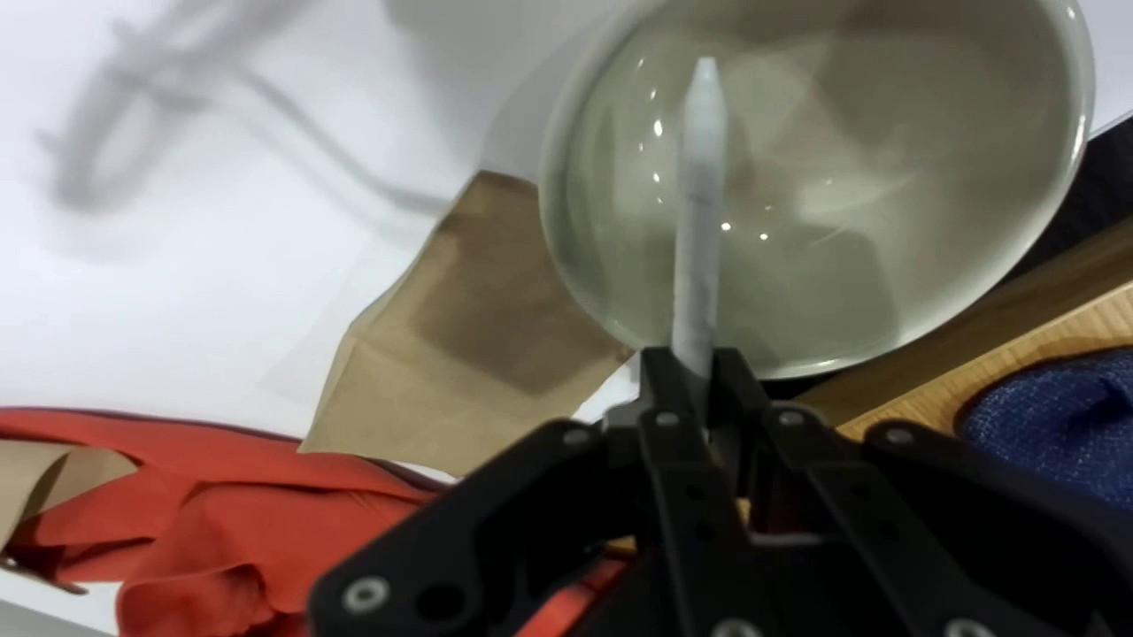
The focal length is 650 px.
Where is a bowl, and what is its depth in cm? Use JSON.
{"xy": [910, 103], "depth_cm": 19.6}
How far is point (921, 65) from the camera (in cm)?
18.4
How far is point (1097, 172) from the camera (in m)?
0.26
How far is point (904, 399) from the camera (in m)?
0.32
